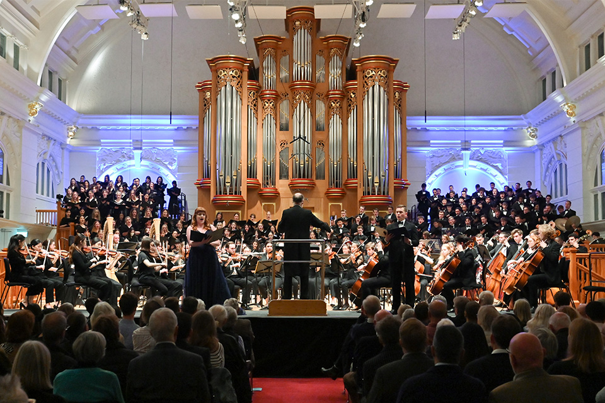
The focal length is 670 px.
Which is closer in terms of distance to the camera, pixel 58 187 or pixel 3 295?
pixel 3 295

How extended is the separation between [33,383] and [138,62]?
1613 centimetres

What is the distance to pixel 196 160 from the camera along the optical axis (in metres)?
17.6

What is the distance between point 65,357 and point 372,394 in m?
1.56

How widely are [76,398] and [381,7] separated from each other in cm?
1098

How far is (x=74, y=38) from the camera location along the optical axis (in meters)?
16.8

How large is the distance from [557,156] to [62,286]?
11.9 m

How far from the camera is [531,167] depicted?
17.4 meters

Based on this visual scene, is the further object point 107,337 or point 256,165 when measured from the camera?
point 256,165

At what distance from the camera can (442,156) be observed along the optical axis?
1744cm

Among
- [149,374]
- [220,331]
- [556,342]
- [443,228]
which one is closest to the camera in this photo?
[149,374]

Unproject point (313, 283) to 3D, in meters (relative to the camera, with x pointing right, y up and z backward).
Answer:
(0.16, -1.20, -9.87)

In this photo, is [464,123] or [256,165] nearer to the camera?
[256,165]

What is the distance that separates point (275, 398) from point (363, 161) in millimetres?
9043

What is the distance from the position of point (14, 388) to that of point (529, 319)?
3592 mm

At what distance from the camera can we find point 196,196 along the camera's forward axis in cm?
1748

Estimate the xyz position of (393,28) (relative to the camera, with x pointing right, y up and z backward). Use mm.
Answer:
(2375, 4513, -17578)

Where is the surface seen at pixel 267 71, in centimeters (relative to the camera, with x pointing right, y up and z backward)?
(-78, 289, -1496)

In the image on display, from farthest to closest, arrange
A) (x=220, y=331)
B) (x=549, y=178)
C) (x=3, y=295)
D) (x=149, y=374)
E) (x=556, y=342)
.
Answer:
(x=549, y=178) > (x=3, y=295) > (x=220, y=331) > (x=556, y=342) > (x=149, y=374)

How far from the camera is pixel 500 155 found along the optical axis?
17.5 metres

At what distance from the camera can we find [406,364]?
10.0ft

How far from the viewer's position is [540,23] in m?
14.8

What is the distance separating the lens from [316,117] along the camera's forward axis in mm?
14820
